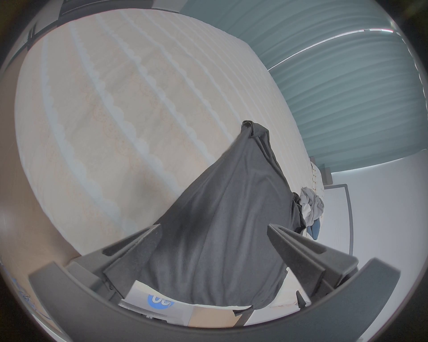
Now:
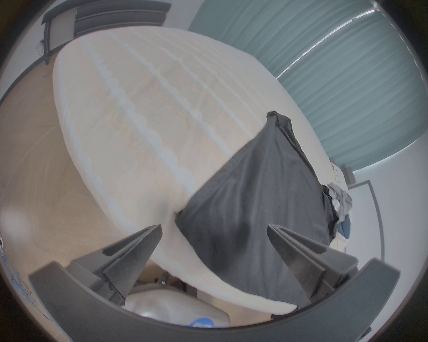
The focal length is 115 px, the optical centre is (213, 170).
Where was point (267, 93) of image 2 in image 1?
[251, 92]
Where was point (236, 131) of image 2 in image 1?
[194, 157]
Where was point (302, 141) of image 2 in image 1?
[281, 147]
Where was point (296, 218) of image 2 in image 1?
[253, 237]
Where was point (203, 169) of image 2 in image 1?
[149, 212]
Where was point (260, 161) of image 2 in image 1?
[216, 191]
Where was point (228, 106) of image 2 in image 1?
[190, 122]
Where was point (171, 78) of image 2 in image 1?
[121, 92]
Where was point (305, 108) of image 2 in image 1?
[294, 104]
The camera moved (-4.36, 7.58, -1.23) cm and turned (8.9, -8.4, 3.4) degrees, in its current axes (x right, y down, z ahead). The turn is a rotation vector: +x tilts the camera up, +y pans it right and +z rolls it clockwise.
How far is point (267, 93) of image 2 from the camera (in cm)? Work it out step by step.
Same point in image 1: (251, 92)
Lens distortion: too large to triangulate
Estimated depth ≈ 39.7 cm
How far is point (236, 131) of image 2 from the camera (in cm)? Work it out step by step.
Same point in image 1: (194, 157)
Lens distortion: small
Without the rotation = (194, 157) rotated by (-8.9, 8.4, -3.4) degrees = (211, 176)
Shift in y = 176 - 131 = 45 px
Pixels from centre = 176 - 170 = 6 px
Depth = (focal length × move down - pixels from centre × move ahead) / shift = (115 × 7.58 - 6 × (-1.23)) / 45 = (871.7 - (-7.38)) / 45 = 879.08 / 45 = 19.5 cm
